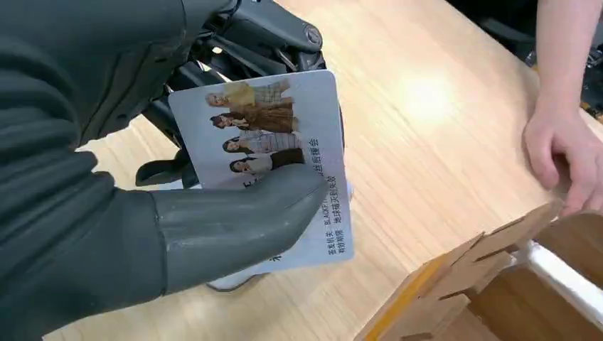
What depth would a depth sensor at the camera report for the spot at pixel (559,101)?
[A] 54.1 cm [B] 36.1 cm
[B] 36.1 cm
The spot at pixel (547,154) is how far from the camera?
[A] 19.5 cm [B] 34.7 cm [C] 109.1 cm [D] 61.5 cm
[B] 34.7 cm
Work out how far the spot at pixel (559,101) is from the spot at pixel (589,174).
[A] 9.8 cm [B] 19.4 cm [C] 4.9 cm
[A] 9.8 cm
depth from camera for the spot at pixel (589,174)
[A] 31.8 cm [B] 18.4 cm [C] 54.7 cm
[A] 31.8 cm
